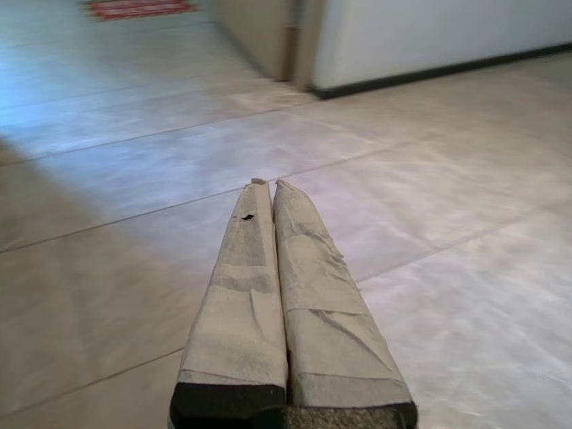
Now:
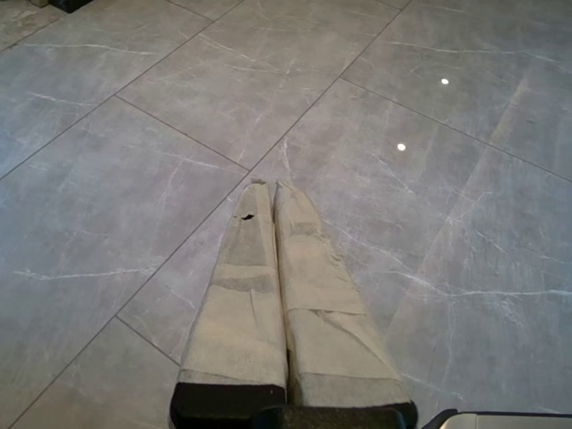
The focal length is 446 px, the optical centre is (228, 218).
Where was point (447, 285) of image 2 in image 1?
[452, 351]
